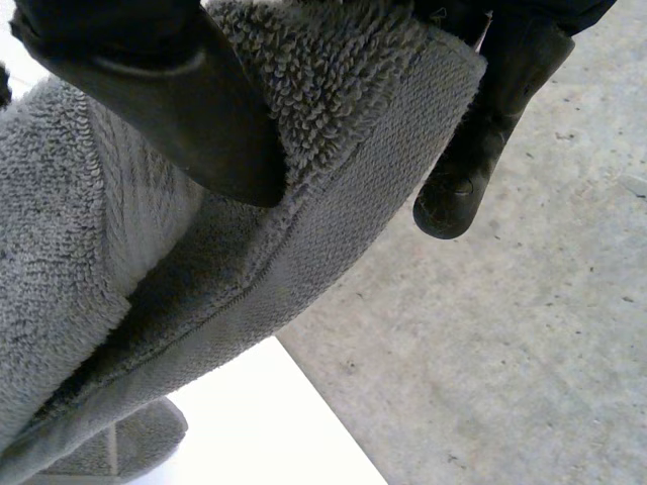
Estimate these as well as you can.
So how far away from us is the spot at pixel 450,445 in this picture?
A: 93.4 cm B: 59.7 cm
B
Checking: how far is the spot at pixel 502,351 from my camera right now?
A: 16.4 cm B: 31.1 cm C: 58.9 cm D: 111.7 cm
C
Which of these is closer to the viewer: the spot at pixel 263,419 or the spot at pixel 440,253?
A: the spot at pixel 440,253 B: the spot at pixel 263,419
B
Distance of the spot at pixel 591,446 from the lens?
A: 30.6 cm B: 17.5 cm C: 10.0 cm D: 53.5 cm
D
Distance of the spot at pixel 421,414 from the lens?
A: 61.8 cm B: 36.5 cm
A
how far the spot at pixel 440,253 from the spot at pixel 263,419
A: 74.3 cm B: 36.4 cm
B
